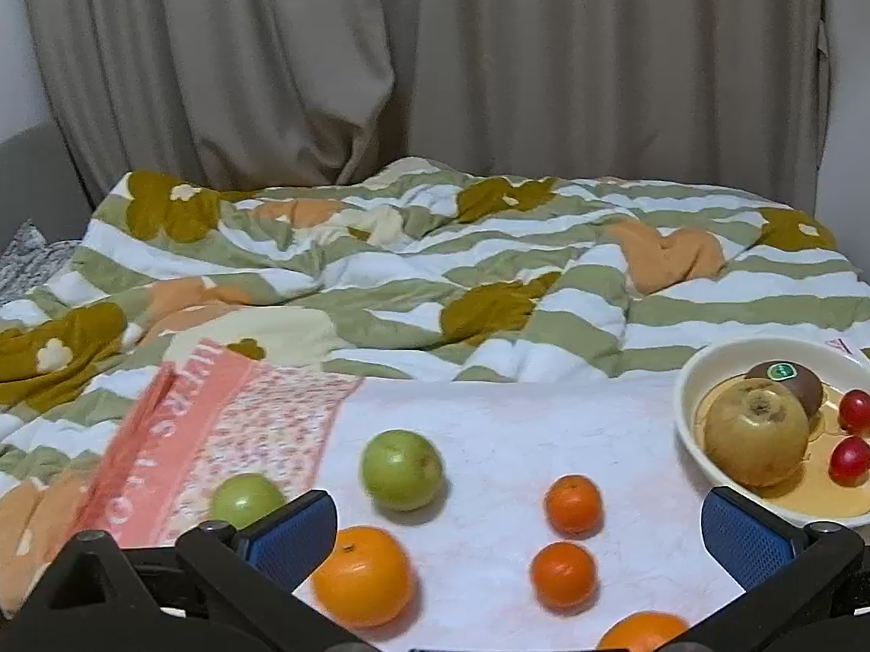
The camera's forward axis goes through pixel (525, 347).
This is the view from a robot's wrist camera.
Report x, y, z in inches for the apple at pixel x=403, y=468, relative to the camera, with axes x right, y down, z forward.

(-2.8, 2.5, 13.4)

